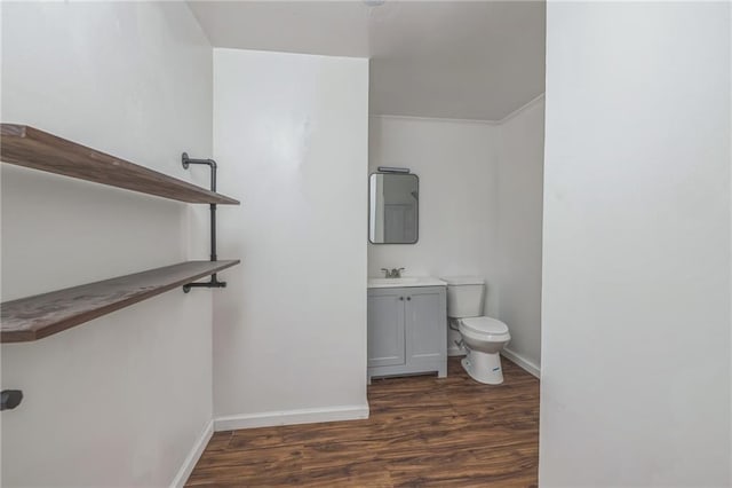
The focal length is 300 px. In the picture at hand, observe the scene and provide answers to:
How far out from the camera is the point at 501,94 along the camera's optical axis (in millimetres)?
2480

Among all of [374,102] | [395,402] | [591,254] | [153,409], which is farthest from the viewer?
[374,102]

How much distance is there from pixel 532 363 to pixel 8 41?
11.2 ft

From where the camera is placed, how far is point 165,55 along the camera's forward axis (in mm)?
1286

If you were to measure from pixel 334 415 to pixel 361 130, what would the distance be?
1902mm

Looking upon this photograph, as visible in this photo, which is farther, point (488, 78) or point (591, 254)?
point (488, 78)

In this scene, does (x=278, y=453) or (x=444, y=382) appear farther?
(x=444, y=382)

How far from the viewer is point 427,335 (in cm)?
259

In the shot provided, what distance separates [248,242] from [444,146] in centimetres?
219

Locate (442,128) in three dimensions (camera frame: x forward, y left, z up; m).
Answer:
(3.06, -0.78, 1.17)

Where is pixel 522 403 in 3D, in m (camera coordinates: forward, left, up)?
(2.21, -1.15, -1.18)

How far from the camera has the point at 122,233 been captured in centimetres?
101

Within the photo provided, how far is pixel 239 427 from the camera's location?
6.24ft

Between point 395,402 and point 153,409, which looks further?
point 395,402

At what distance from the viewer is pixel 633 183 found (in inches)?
30.1

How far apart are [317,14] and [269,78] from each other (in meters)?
0.53

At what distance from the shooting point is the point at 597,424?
86 centimetres

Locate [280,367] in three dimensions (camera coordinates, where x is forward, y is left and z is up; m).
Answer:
(1.94, 0.55, -0.80)

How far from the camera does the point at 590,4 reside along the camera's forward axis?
88cm

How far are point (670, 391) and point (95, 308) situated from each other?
1255 mm

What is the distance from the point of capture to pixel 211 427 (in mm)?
1830

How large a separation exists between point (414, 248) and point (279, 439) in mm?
1959

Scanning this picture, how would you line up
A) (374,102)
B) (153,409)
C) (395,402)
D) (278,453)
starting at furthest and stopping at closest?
1. (374,102)
2. (395,402)
3. (278,453)
4. (153,409)
